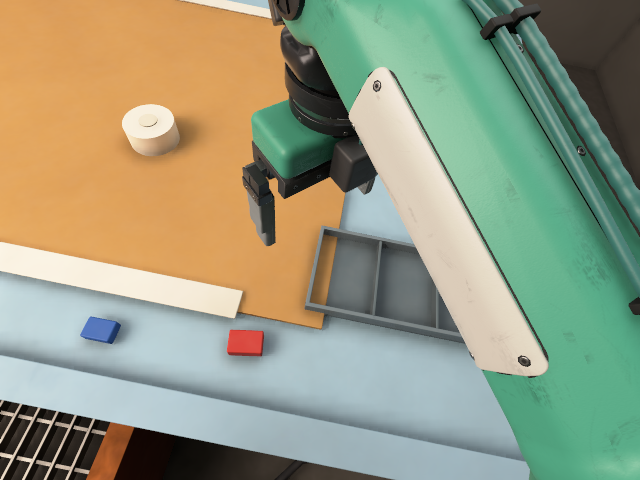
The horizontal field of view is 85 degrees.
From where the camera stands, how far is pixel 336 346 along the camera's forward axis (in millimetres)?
651

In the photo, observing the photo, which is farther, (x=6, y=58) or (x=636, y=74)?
(x=636, y=74)

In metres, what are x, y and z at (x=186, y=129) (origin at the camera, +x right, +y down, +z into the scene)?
(-0.329, -0.272, 0.864)

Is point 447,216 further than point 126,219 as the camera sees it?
No

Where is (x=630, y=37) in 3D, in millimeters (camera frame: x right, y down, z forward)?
(2043, -1332, 2309)

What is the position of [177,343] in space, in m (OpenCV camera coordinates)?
(-0.254, 0.184, 0.625)

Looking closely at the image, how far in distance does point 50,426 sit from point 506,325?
4.843 feet

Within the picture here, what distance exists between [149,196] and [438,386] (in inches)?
27.36

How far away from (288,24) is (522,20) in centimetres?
11.1

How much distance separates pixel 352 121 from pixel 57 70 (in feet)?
3.626

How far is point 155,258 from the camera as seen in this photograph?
0.688 metres

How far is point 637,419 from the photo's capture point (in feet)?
0.364

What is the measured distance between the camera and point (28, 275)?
25.22 inches

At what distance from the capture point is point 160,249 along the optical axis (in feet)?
2.292

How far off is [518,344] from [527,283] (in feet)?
0.073

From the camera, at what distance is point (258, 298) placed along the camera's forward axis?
26.34 inches

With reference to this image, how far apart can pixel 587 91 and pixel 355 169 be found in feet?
9.922

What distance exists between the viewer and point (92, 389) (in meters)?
0.549

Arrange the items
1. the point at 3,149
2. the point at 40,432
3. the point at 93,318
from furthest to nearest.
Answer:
1. the point at 40,432
2. the point at 3,149
3. the point at 93,318

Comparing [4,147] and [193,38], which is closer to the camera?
[4,147]

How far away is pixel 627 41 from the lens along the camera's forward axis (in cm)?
232.7

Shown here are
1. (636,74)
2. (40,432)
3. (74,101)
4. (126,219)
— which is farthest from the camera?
(636,74)

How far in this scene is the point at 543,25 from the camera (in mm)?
2395
